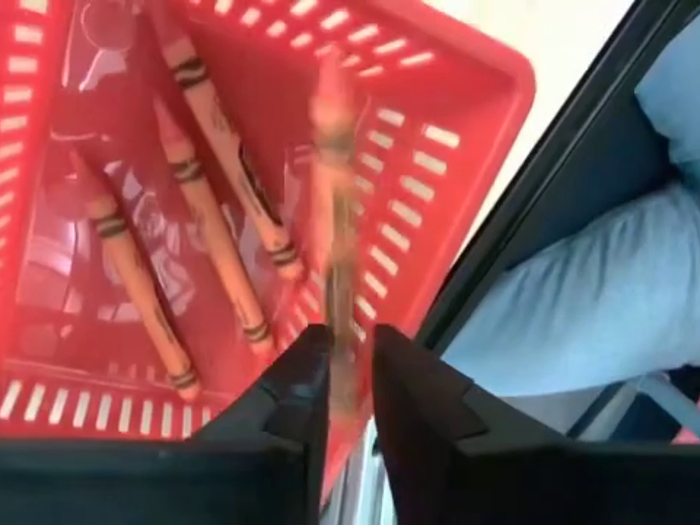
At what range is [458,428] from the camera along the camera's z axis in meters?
0.06

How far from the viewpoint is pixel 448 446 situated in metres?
0.06

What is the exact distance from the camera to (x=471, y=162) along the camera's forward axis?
4.29 inches

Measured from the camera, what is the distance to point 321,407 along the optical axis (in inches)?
2.84

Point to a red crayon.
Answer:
(336, 175)

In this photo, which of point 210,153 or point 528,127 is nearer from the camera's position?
point 210,153

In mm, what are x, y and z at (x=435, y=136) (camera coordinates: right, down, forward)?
(21, -31, 120)

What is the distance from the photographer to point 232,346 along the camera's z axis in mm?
171

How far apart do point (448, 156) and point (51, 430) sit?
0.468ft

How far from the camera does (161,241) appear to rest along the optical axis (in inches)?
5.80

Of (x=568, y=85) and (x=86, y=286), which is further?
(x=568, y=85)

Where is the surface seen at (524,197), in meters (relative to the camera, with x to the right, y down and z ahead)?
(0.066, -0.025, 0.185)

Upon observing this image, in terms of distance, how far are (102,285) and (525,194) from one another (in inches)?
6.10

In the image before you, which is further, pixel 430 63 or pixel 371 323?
pixel 371 323

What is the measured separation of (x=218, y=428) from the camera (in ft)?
0.20

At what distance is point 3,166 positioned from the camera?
11.2 cm

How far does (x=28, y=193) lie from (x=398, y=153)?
10.6 centimetres

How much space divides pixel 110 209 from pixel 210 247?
32mm
